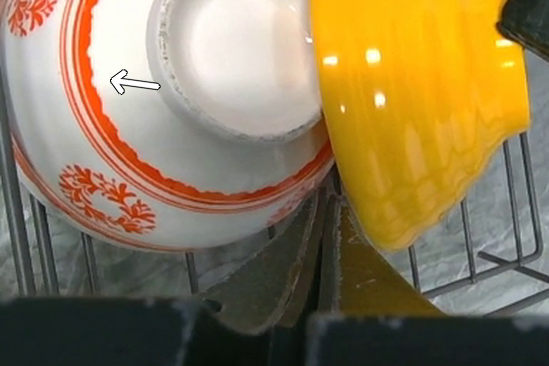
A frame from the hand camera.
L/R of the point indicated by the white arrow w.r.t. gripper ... left
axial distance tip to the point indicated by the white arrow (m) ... 0.008
